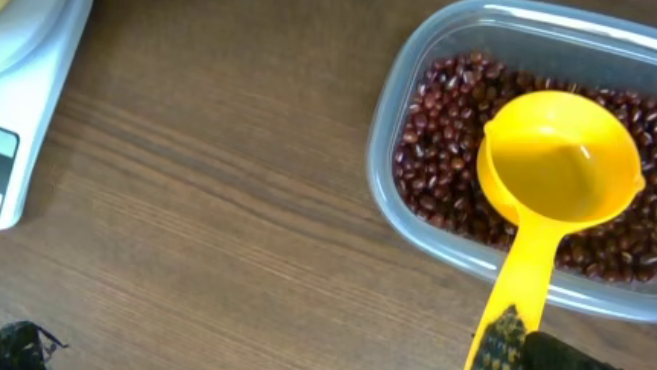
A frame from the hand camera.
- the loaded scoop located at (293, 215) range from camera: loaded scoop not found
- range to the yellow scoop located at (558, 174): 24.3 cm
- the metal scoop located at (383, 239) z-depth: not in the image
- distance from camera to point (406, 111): 22.5 cm
